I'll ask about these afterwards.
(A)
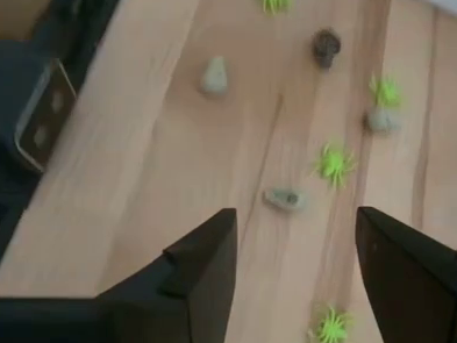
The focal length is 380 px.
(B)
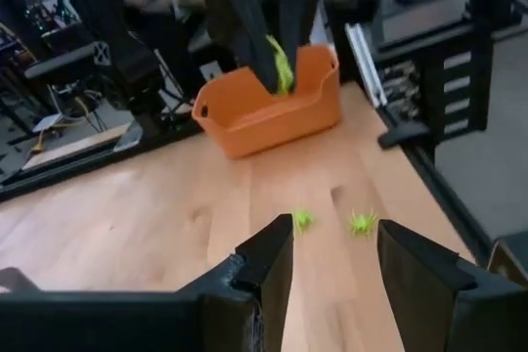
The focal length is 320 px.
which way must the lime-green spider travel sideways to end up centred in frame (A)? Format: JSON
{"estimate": "left"}
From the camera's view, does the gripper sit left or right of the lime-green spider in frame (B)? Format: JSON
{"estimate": "left"}
